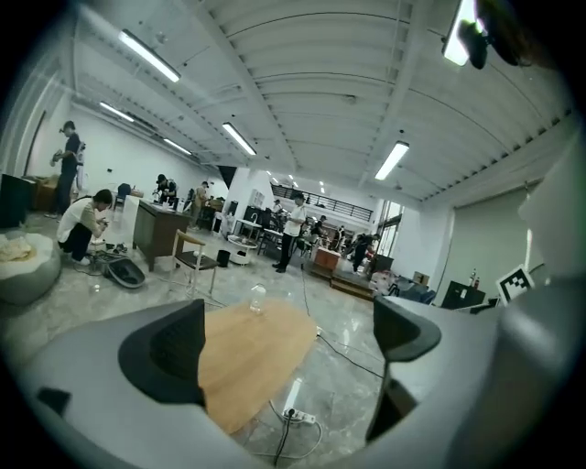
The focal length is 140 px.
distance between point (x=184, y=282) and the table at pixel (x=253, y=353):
1.45 metres
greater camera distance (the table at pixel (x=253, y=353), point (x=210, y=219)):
Point (x=210, y=219)
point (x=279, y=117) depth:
2.07 metres
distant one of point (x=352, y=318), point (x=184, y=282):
Point (x=352, y=318)
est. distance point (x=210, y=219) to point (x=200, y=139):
2.74 metres
